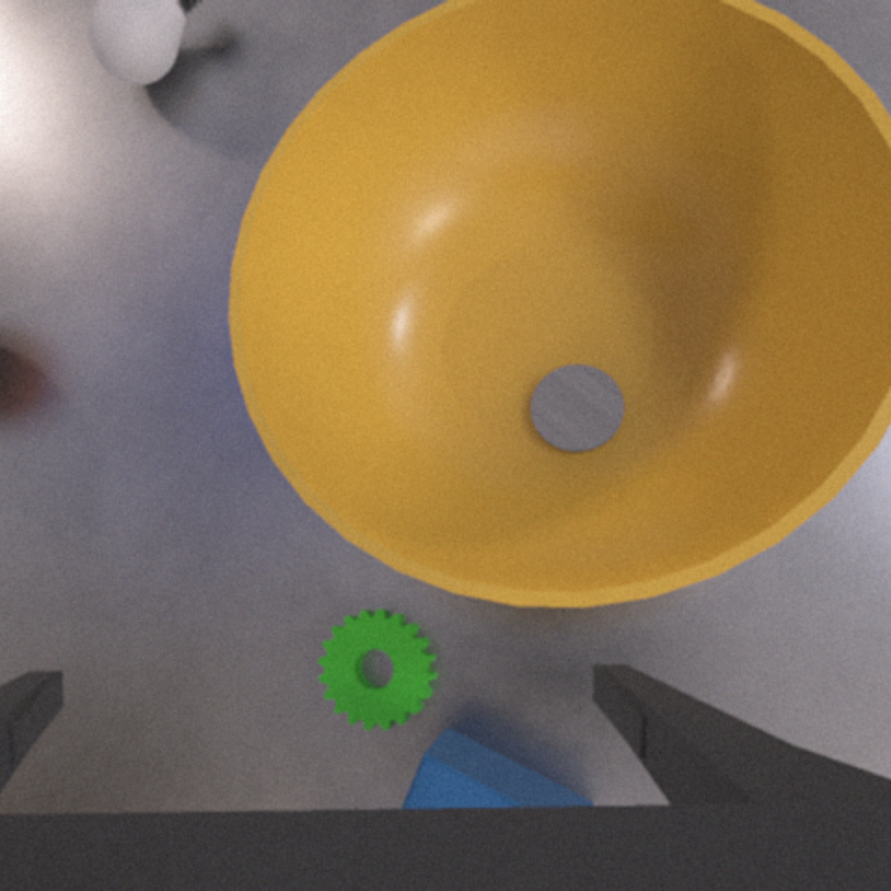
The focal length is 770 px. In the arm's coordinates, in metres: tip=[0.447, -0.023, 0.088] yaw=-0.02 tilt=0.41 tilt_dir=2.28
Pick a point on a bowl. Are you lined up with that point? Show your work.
Bowl: pixel (600, 245)
Where the gripper would land: (429, 650)
Gap right in the image ≈ 0.054 m
Gap up in the image ≈ 0.112 m
Image right, in the arm's axes = (cos(yaw), sin(yaw)) = (cos(-0.02), sin(-0.02)) = (1.000, -0.020)
Image up, in the arm's axes = (-sin(yaw), cos(yaw)) = (0.020, 1.000)
Move = gap right * image right + gap up * image up = 0.054 * (1.000, -0.020) + 0.112 * (0.020, 1.000) = (0.056, 0.111) m
New position = tip + move = (0.447, -0.023) + (0.056, 0.111) = (0.503, 0.088) m
Length of the move = sqrt(0.056^2 + 0.111^2) = 0.124 m
Lined up (within 0.02 m)? 0.124 >= 0.02, so no
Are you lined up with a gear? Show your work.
Gear: pixel (351, 676)
Where the gripper would land: (429, 650)
Gap right in the image ≈ -0.021 m
Gap up in the image ≈ -0.006 m
Image right, in the arm's axes = (cos(yaw), sin(yaw)) = (cos(-0.02), sin(-0.02)) = (1.000, -0.020)
Image up, in the arm's axes = (-sin(yaw), cos(yaw)) = (0.020, 1.000)
Move = gap right * image right + gap up * image up = -0.021 * (1.000, -0.020) + (-0.006) * (0.020, 1.000) = (-0.021, -0.006) m
New position = tip + move = (0.447, -0.023) + (-0.021, -0.006) = (0.426, -0.029) m
Length of the move = sqrt((-0.021)^2 + (-0.006)^2) = 0.022 m
Lined up (within 0.02 m)? 0.022 >= 0.02, so no
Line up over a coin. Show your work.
Coin: pixel (578, 407)
Where the gripper would land: (429, 650)
Gap right in the image ≈ 0.044 m
Gap up in the image ≈ 0.065 m
Image right, in the arm's axes = (cos(yaw), sin(yaw)) = (cos(-0.02), sin(-0.02)) = (1.000, -0.020)
Image up, in the arm's axes = (-sin(yaw), cos(yaw)) = (0.020, 1.000)
Move = gap right * image right + gap up * image up = 0.044 * (1.000, -0.020) + 0.065 * (0.020, 1.000) = (0.045, 0.064) m
New position = tip + move = (0.447, -0.023) + (0.045, 0.064) = (0.492, 0.041) m
Length of the move = sqrt(0.045^2 + 0.064^2) = 0.078 m
Lined up before the move (within 0.02 m)? 0.078 >= 0.02, so no
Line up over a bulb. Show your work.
Bulb: pixel (138, 36)
Where the gripper would land: (429, 650)
Gap right in the image ≈ -0.087 m
Gap up in the image ≈ 0.197 m
Image right, in the arm's axes = (cos(yaw), sin(yaw)) = (cos(-0.02), sin(-0.02)) = (1.000, -0.020)
Image up, in the arm's axes = (-sin(yaw), cos(yaw)) = (0.020, 1.000)
Move = gap right * image right + gap up * image up = -0.087 * (1.000, -0.020) + 0.197 * (0.020, 1.000) = (-0.083, 0.199) m
New position = tip + move = (0.447, -0.023) + (-0.083, 0.199) = (0.364, 0.176) m
Length of the move = sqrt((-0.083)^2 + 0.199^2) = 0.216 m
Lined up before the move (within 0.02 m)? 0.216 >= 0.02, so no
